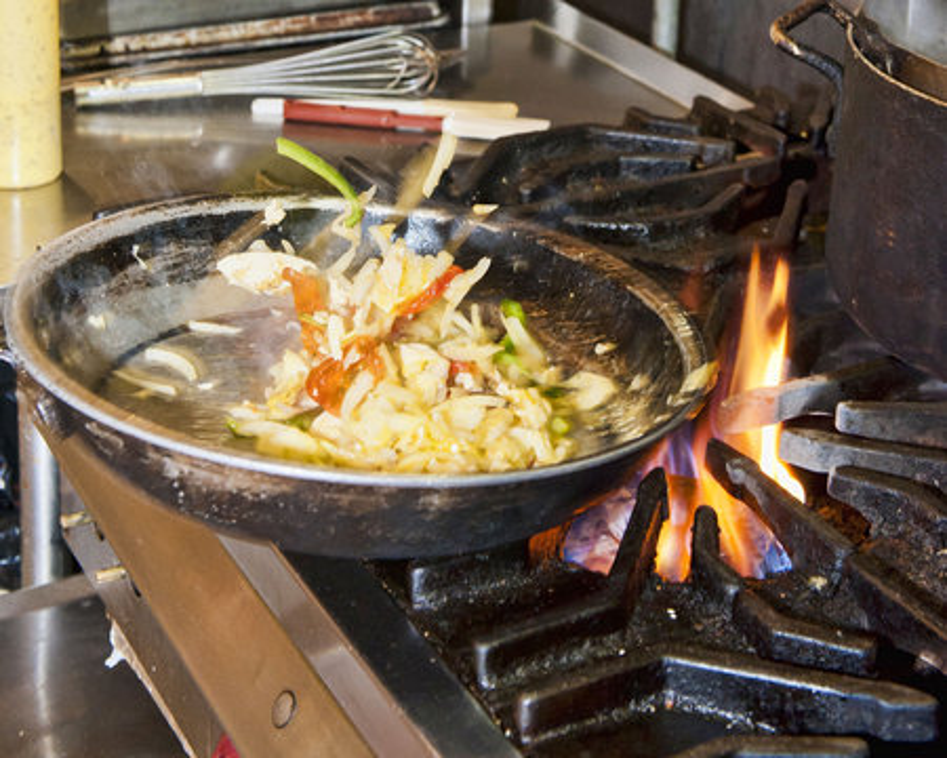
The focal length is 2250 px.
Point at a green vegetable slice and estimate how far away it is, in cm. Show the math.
Pixel: (323, 173)
Edge pixels: (276, 137), (363, 211)
Size in pixels = √((363 − 276)² + (211 − 137)²) = 114 px
Physical size ≈ 5.9 cm
Distance = focal length × physical size ÷ size in pixels = 2250 × 5.9 ÷ 114 = 116.4 cm
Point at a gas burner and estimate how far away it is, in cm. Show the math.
Pixel: (640, 182)
Edge pixels: (447, 186), (779, 186)
Size in pixels = 779 − 447 = 332 px
Physical size ≈ 20.2 cm
Distance = focal length × physical size ÷ size in pixels = 2250 × 20.2 ÷ 332 = 136.9 cm
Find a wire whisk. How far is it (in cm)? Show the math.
Pixel: (293, 76)
Edge pixels: (74, 93), (436, 60)
Size in pixels = √((436 − 74)² + (93 − 60)²) = 364 px
Physical size ≈ 25.8 cm
Distance = focal length × physical size ÷ size in pixels = 2250 × 25.8 ÷ 364 = 159.5 cm
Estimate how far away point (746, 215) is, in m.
1.36
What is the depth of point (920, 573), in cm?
99.6
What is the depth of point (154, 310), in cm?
114.0
